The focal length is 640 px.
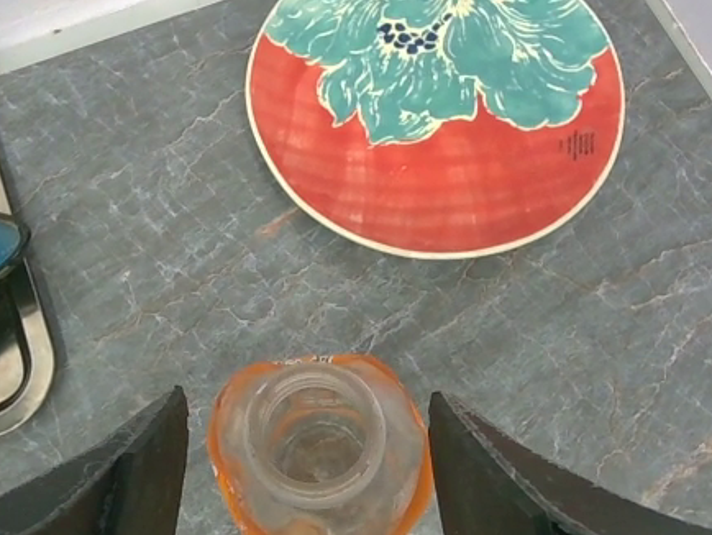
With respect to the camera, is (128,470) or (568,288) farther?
(568,288)

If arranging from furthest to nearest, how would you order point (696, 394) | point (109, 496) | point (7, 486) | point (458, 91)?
1. point (458, 91)
2. point (696, 394)
3. point (7, 486)
4. point (109, 496)

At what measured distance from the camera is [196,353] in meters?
0.348

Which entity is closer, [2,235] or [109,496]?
[109,496]

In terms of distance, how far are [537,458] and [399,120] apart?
31.4 centimetres

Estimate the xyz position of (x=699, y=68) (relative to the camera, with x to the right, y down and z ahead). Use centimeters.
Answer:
(21.9, -12.7, 43.3)

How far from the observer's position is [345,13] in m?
0.412

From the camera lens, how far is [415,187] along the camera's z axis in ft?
1.235

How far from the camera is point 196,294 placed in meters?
0.360

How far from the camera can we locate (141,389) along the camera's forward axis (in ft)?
1.115

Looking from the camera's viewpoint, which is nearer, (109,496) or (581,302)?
(109,496)

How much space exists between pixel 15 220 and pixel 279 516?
0.252m

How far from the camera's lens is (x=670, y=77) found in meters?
0.427

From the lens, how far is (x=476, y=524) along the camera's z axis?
4.12 inches

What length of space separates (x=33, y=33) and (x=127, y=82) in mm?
81

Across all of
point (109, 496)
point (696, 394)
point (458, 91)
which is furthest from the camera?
point (458, 91)

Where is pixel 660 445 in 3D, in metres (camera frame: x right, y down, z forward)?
(0.162, 0.095, 0.344)

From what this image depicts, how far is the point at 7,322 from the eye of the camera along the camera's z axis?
0.346 m

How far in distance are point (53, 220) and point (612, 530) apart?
37.0 cm

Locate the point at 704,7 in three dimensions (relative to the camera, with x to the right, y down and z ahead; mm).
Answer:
(230, -172, 452)

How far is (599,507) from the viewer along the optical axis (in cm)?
8.2

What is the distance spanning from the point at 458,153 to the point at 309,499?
0.277 meters

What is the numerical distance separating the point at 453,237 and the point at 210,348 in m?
0.147
